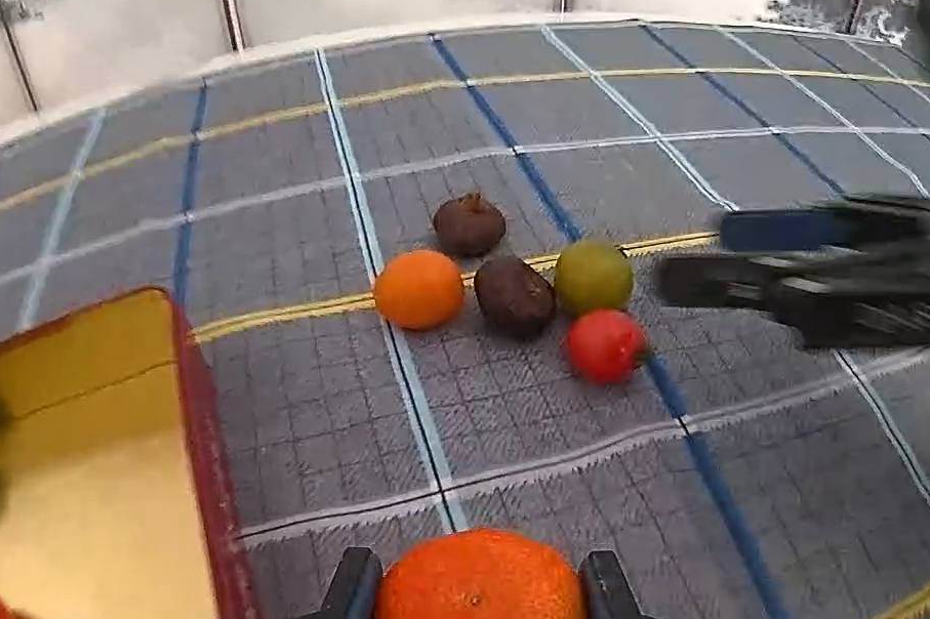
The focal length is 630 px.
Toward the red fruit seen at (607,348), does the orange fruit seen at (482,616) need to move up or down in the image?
Up
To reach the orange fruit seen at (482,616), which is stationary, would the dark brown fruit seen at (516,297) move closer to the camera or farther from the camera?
Closer
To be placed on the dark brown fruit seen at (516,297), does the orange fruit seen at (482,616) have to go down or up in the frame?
Up
